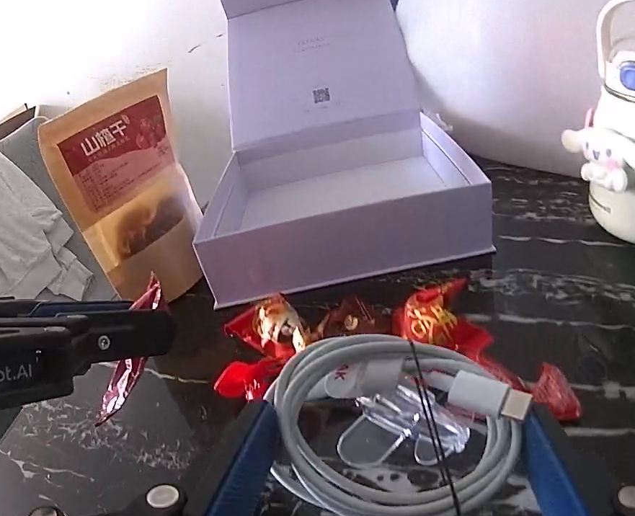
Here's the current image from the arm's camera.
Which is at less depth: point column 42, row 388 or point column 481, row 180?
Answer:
Point column 42, row 388.
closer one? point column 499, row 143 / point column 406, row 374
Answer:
Point column 406, row 374.
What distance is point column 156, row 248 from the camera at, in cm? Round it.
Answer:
Roughly 35 centimetres.
